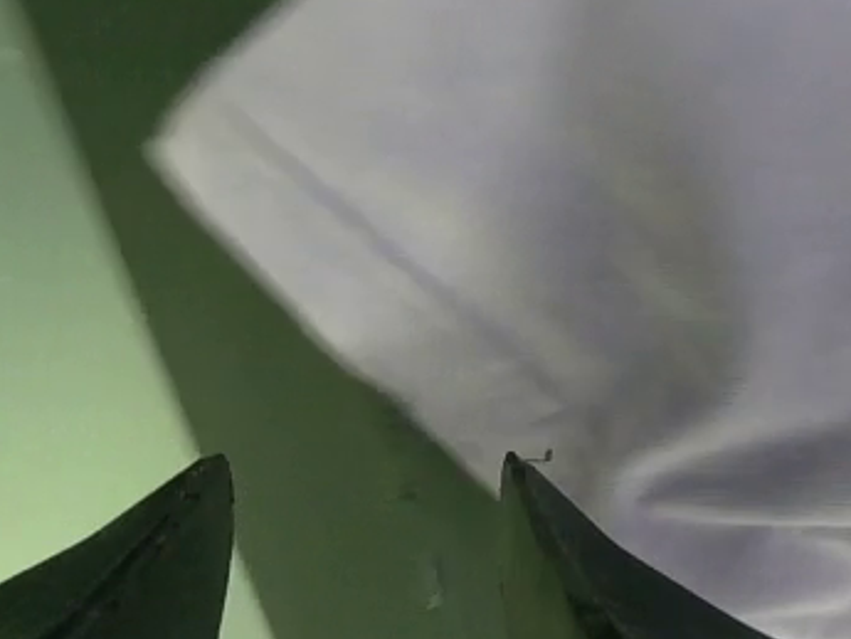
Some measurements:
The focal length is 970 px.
the cloth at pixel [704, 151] lateral displacement relative to the gripper ... right: 45 mm
fingertips to the cloth along approach axis ... 19 mm
